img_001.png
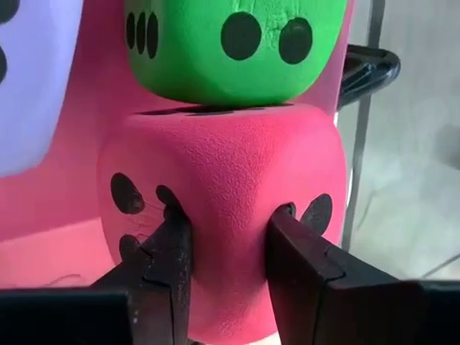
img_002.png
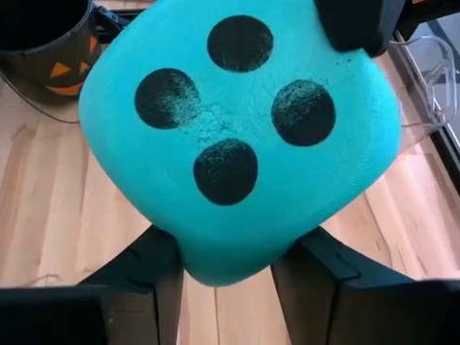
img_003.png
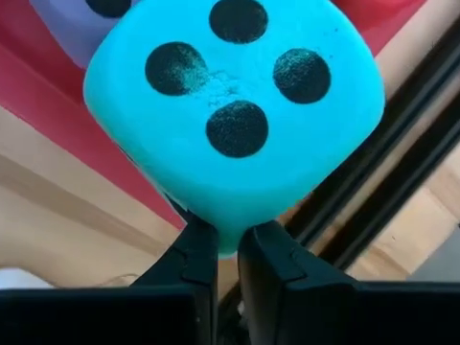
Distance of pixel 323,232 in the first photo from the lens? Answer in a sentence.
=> The distance from the camera to pixel 323,232 in the first photo comes out to 12.5 cm.
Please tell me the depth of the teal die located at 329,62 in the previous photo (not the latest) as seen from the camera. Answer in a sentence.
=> Along the camera's viewing axis, the teal die located at 329,62 in the previous photo (not the latest) is 8.2 cm out.
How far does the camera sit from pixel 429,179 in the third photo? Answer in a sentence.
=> Looking through the camera, pixel 429,179 in the third photo is about 31.0 cm away.
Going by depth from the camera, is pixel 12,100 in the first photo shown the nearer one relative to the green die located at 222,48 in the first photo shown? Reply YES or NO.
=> YES.
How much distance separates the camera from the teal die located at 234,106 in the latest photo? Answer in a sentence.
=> Measured from the camera, the teal die located at 234,106 in the latest photo is 9.0 cm away.
